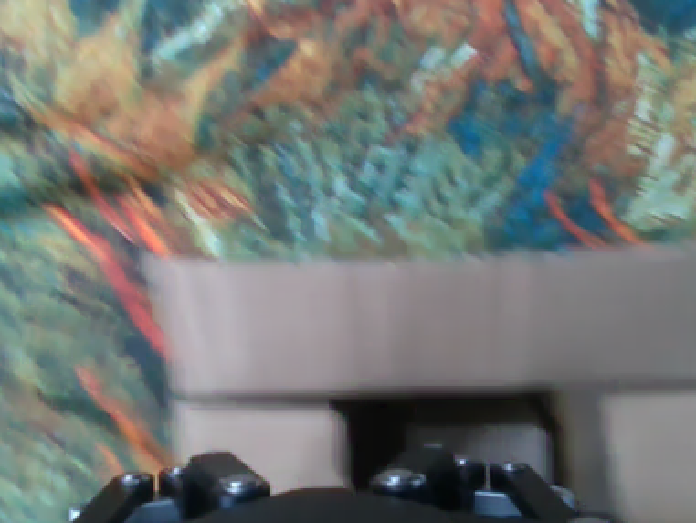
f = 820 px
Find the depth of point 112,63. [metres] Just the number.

0.395

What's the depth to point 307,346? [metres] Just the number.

0.265

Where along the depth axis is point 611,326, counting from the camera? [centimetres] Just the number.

25.0

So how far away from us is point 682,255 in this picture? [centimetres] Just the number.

23.9

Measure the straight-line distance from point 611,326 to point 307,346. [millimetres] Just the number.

97

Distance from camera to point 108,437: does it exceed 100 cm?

no

